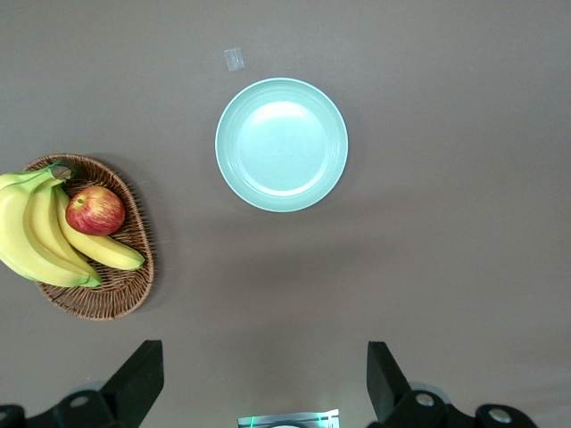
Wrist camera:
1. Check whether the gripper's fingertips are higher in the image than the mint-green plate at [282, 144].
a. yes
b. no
b. no
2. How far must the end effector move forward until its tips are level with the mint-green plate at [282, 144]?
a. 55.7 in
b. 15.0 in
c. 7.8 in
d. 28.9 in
b. 15.0 in
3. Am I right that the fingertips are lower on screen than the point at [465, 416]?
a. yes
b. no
b. no
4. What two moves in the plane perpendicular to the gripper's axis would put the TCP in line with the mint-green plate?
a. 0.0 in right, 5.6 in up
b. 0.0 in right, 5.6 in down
a. 0.0 in right, 5.6 in up
